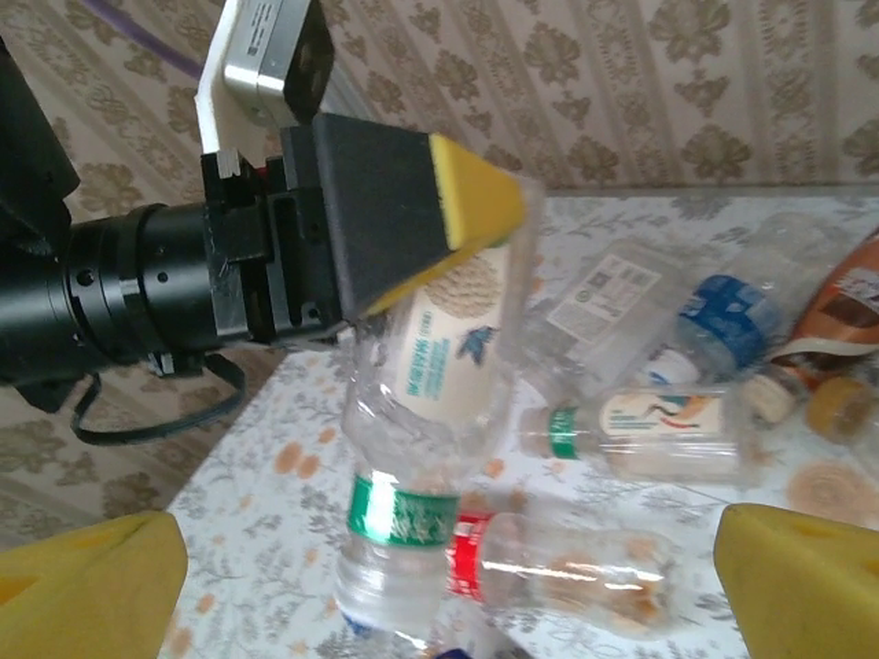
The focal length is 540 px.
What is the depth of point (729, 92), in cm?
48.2
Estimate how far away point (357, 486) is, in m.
0.186
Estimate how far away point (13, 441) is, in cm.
60.1
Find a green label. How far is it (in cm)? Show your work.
Pixel: (389, 515)
Edge pixels: (351, 506), (453, 527)
Size in the image = √((453 - 351)² + (527 - 506)²) = 104 px
Real size ≈ 3.6 cm
Distance from the camera = focal length · real size / size in the image = 540 · 3.6 / 104 = 18.7 cm
